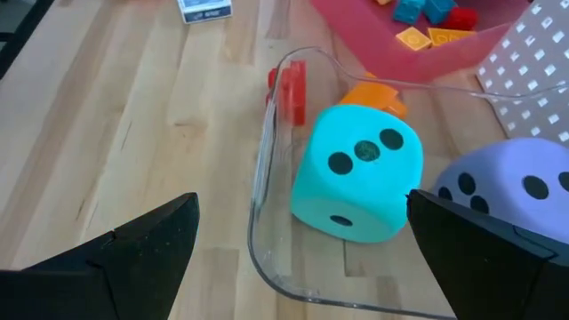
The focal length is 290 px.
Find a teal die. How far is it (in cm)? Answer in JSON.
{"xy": [356, 173], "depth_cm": 18.7}
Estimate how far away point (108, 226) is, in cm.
24.5
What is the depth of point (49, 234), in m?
0.239
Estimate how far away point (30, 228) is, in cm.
24.0
